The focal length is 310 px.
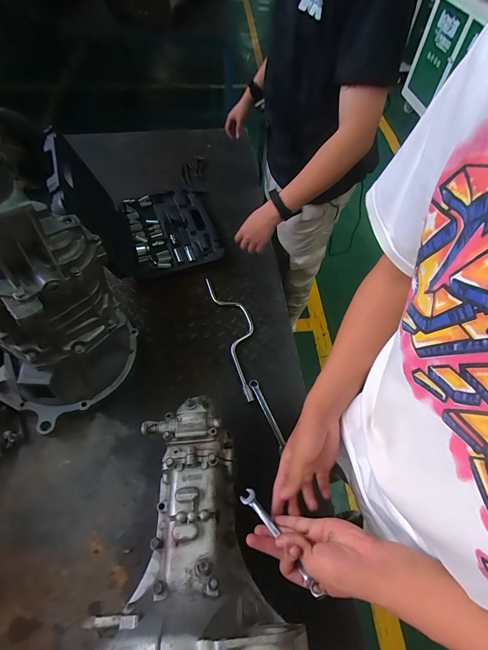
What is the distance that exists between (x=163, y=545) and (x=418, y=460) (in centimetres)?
40.9

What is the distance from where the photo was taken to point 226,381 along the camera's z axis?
805mm

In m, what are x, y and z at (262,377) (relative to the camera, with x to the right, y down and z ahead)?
(0.047, 0.135, 0.801)

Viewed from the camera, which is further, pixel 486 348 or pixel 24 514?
pixel 24 514

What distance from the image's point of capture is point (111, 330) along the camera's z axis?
24.38 inches

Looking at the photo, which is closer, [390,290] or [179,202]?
[390,290]

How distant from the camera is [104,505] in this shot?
638 mm

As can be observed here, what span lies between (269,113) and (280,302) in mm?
525

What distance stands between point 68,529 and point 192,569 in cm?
33.7

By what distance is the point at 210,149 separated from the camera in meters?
1.23

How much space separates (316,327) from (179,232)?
2.973ft

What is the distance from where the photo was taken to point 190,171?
1.13 metres

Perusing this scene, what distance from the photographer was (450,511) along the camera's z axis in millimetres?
268

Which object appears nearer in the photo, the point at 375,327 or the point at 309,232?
the point at 375,327

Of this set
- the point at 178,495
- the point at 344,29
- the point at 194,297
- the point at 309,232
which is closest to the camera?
the point at 178,495

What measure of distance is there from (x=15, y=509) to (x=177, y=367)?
425mm

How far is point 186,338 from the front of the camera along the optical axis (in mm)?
846

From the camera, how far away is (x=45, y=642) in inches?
20.91

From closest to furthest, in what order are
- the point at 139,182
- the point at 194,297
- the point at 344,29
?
the point at 344,29, the point at 194,297, the point at 139,182

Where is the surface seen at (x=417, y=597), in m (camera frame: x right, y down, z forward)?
(0.176, 0.278, 0.319)

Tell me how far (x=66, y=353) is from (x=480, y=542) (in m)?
0.61

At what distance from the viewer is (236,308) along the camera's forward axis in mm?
893

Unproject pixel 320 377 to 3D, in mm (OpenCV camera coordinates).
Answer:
(118, 82, 484)
